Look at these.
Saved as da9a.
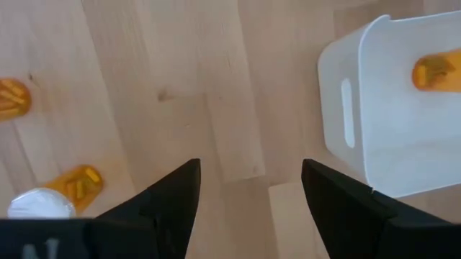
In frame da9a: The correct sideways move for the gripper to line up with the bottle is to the right.
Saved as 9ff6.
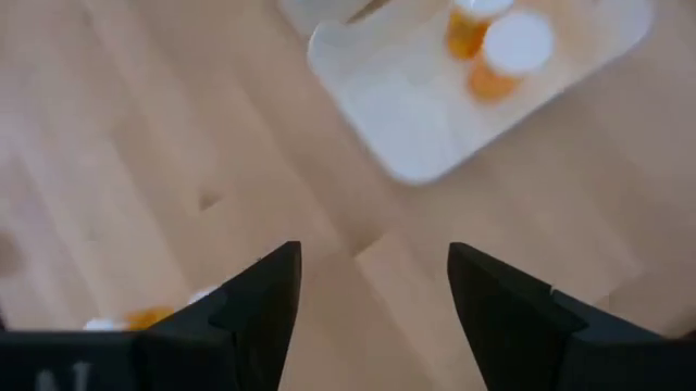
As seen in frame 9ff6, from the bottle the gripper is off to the left.
